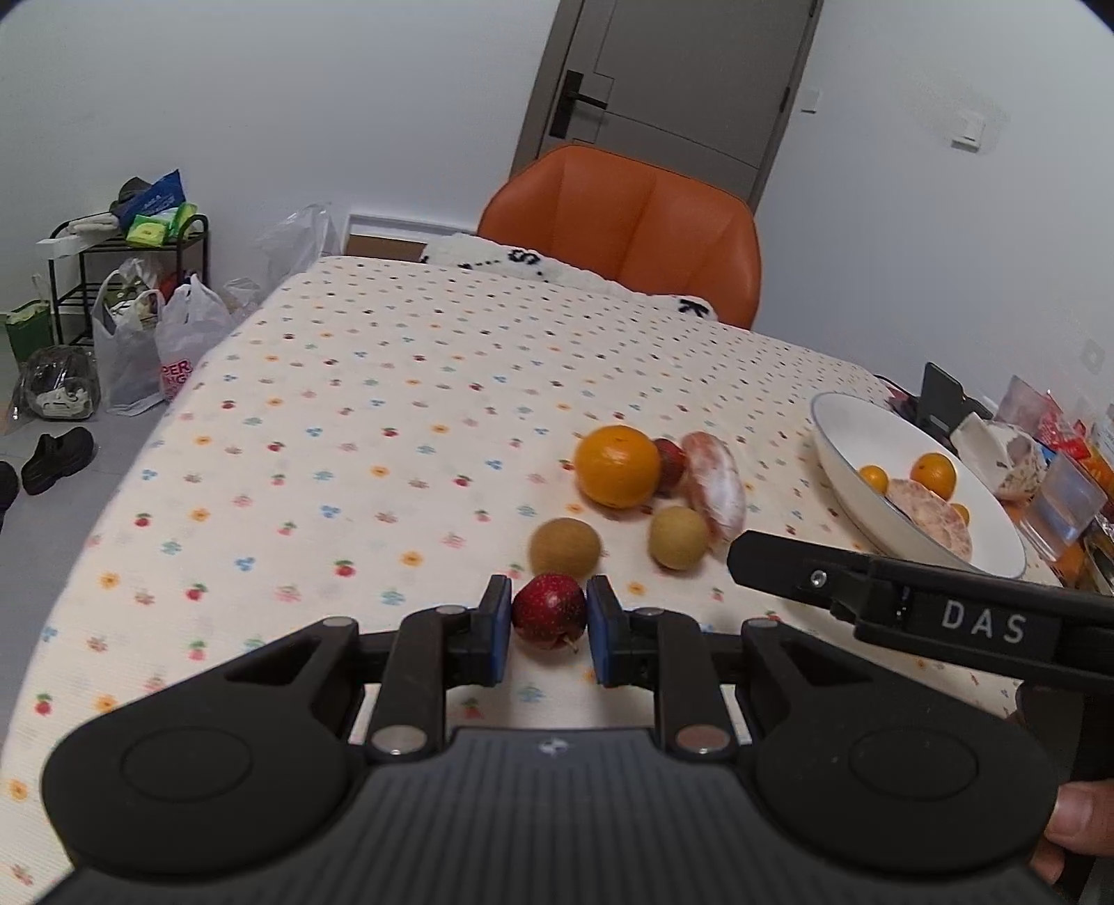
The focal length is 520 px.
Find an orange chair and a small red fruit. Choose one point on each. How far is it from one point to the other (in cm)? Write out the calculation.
Orange chair: at (626, 225), depth ≈ 83.6 cm
Small red fruit: at (548, 611), depth ≈ 14.0 cm
Difference across the image ≈ 47.7 cm
Depth difference = 83.6 − 14.0 = 69.6 cm
Distance = √(difference across the image² + depth difference²) = √(47.7² + 69.6²) = 84.4 cm
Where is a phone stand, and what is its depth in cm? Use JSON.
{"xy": [940, 399], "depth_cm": 49.0}
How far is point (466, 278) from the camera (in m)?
0.476
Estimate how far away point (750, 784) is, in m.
0.050
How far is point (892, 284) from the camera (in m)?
1.084
